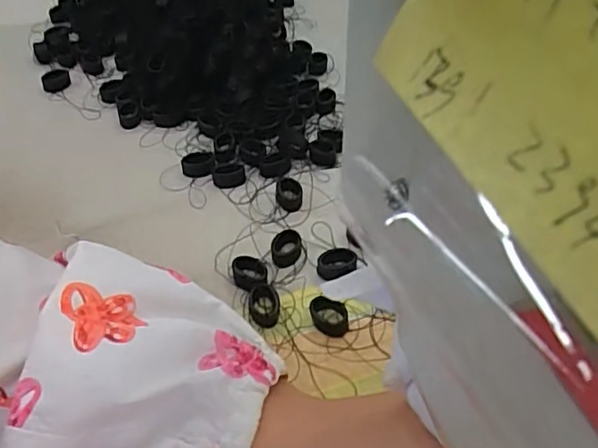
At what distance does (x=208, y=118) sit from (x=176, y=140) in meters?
0.026

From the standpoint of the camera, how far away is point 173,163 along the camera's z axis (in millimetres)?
377

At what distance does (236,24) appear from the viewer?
0.471m

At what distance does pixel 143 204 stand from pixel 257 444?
0.191 meters

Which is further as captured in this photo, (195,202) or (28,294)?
(195,202)

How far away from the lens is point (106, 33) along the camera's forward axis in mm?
484

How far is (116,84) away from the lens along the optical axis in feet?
1.403

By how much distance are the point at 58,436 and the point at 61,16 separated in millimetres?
429

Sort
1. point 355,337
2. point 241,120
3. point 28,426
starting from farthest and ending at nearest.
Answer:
point 241,120, point 355,337, point 28,426

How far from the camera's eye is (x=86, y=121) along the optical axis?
1.345 feet

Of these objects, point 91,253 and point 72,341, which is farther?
point 91,253

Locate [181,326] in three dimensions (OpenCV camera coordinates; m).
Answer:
(-0.045, 0.039, 0.223)

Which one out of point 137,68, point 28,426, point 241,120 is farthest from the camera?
point 137,68

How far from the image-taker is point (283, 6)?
0.529 m

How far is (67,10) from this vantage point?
0.503 meters

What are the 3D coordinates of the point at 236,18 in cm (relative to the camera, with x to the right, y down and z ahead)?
(-5.3, -17.3, 48.0)

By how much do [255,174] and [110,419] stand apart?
20.3 centimetres

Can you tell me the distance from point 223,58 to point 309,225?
0.172 m

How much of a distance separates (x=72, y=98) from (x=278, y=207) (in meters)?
0.194

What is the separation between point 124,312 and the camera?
0.220 meters

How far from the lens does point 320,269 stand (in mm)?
316

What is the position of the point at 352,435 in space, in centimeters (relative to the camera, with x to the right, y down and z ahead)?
(1.8, 7.2, 20.4)

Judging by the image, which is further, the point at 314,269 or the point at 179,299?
the point at 314,269
